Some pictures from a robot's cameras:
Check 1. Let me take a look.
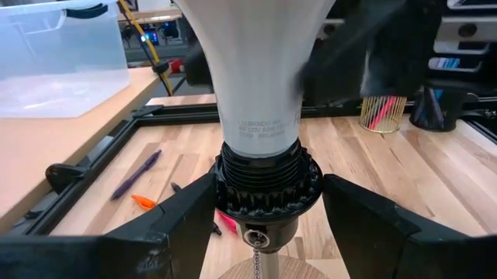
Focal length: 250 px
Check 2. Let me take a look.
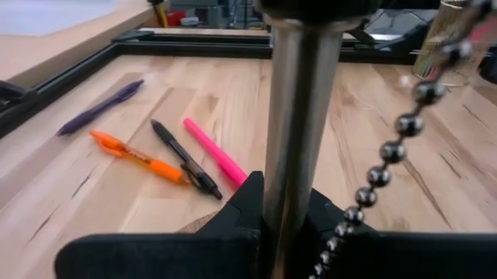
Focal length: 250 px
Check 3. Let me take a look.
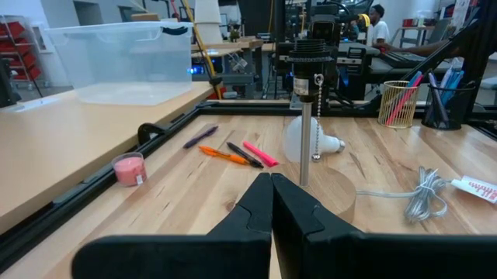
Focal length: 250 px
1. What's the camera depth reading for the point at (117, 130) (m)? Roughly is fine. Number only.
0.65
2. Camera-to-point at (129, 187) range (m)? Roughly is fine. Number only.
0.42
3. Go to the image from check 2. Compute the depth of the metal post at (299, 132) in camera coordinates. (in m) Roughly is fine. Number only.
0.05
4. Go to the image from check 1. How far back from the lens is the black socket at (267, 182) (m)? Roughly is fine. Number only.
0.09
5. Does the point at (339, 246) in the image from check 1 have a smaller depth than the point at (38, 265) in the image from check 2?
yes
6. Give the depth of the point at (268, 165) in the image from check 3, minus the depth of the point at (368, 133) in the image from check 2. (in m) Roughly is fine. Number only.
0.18
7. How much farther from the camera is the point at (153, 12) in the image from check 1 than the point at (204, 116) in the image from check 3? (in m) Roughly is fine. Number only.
1.17
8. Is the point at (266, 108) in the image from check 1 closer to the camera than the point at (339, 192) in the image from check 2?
yes
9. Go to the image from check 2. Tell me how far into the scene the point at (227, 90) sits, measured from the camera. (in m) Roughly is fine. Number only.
0.38
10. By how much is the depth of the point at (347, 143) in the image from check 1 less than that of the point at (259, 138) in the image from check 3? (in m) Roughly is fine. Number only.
0.12
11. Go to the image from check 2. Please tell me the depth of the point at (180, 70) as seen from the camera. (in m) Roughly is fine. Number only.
0.44
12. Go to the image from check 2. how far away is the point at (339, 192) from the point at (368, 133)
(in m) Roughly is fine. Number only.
0.10
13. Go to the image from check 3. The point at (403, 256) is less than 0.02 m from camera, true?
no
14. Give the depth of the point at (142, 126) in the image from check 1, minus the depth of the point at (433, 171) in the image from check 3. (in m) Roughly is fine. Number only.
0.21
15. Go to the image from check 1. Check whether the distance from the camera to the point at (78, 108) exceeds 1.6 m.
no
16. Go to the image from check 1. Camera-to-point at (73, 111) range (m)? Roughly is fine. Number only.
0.66
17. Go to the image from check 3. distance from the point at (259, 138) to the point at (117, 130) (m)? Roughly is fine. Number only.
0.37
